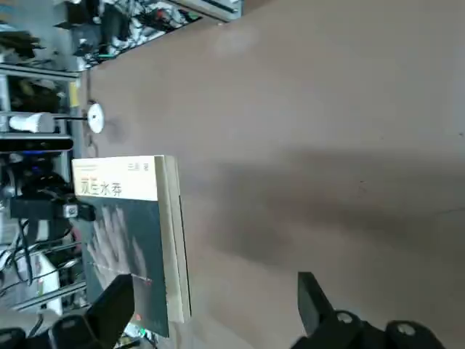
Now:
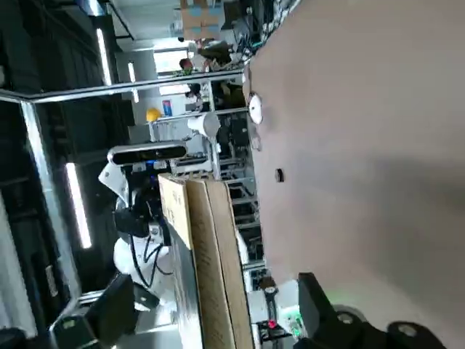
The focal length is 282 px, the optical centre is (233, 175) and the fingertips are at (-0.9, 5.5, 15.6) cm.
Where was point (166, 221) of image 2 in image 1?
[85, 200]
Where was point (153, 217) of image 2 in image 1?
[66, 199]
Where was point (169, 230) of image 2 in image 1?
[96, 205]
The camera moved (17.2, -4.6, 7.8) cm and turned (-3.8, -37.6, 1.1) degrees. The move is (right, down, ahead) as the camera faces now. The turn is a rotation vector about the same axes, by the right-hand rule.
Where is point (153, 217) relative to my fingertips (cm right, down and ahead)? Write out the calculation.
In image 1: (66, 199)
Lens distortion: small
Corrected for the turn = (66, 199) rotated by (3.8, 37.6, -1.1) degrees = (268, 179)
Shift in x = 268 − 153 = 115 px
Pixels from centre = 268 − 233 = 35 px
Depth = (focal length × move right − pixels from centre × move ahead) / shift = (282 × 17.2 − 35 × 7.8) / 115 = (4850.4 − 273) / 115 = 4577.4 / 115 = 39.8 cm
Right of the camera = (x − centre x) × depth / focal length = (153 − 233) × 39.8 / 282 = -11.3 cm
Down from the camera = (y − centre y) × depth / focal length = (217 − 175) × 39.8 / 282 = 5.9 cm
From the fingertips = (right, down, depth) − fingertips = (-11.3, 5.9, 39.8) − (-0.9, 5.5, 15.6) = (-10.4, 0.4, 24.2) cm
Would closing now pinch that exact spot? no
